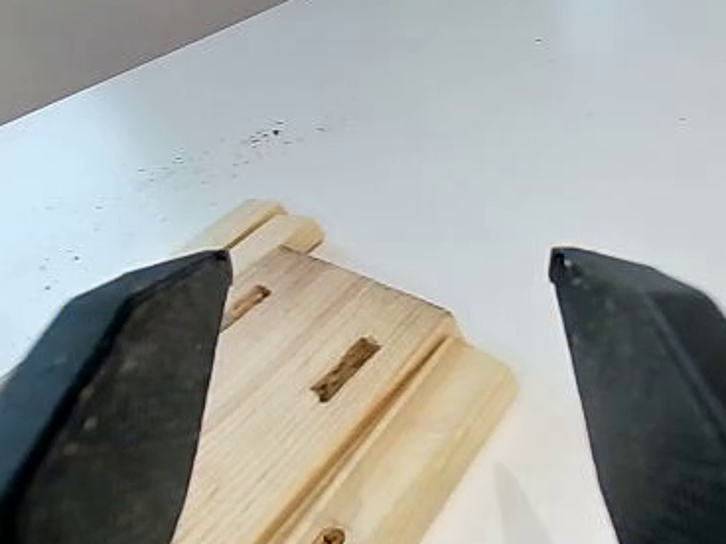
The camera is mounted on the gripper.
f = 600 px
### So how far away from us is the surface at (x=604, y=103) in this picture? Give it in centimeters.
approx. 38.5 centimeters

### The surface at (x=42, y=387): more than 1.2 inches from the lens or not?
yes

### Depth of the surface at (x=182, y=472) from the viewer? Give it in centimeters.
approx. 8.7 centimeters

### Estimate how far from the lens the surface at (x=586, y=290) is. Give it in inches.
approx. 3.4 inches

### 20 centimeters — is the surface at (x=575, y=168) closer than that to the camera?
no

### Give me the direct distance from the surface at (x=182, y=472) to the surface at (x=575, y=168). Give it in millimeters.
approx. 311 millimeters

